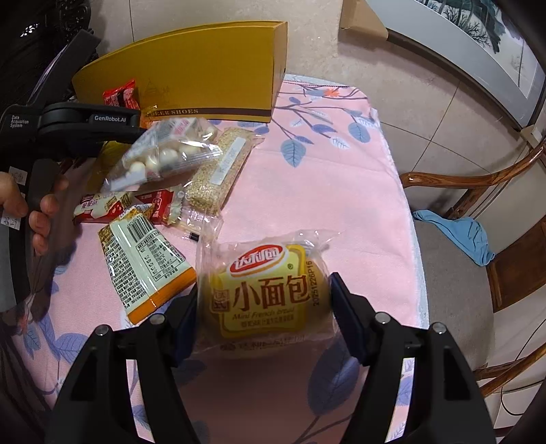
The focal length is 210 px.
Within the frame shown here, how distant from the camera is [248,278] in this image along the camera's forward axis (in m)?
0.093

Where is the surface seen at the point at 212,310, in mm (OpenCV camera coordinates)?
(-27, 40, 88)

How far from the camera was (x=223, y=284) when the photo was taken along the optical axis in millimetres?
92

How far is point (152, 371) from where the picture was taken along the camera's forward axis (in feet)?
0.147

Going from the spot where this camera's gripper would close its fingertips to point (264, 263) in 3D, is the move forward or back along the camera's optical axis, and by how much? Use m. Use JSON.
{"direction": "back", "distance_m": 0.032}

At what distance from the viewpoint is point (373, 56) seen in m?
0.294

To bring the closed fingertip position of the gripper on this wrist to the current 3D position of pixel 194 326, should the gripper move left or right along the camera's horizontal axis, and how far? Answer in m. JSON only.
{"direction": "left", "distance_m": 0.036}

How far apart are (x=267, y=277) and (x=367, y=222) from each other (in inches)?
4.17

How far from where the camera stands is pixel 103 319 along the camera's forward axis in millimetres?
103

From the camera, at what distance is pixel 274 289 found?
92mm

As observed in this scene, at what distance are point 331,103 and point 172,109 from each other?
233 millimetres

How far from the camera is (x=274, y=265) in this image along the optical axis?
0.318ft

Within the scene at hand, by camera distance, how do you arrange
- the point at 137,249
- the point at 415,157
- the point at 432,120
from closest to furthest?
the point at 137,249 → the point at 432,120 → the point at 415,157

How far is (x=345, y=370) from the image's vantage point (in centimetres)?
10.0

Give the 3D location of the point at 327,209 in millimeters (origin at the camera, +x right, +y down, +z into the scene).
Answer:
(46, -11, 164)

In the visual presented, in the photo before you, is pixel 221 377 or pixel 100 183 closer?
pixel 221 377

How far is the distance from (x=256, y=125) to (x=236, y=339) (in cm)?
22.0

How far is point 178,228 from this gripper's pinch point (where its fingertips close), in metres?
0.079

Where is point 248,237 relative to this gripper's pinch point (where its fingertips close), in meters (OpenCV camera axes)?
(-0.017, -0.027, 0.019)

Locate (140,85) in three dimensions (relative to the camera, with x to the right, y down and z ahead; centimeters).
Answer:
(-16.3, -17.4, 18.2)

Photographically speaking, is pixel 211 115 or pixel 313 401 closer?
pixel 313 401

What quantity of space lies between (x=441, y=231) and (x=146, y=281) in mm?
681

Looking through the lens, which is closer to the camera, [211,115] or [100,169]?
[100,169]

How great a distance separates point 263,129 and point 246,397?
0.246 metres

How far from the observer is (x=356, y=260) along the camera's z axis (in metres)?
0.141

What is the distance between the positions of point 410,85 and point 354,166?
14.59 inches

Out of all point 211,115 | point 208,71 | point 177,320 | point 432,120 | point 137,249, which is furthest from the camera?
point 432,120
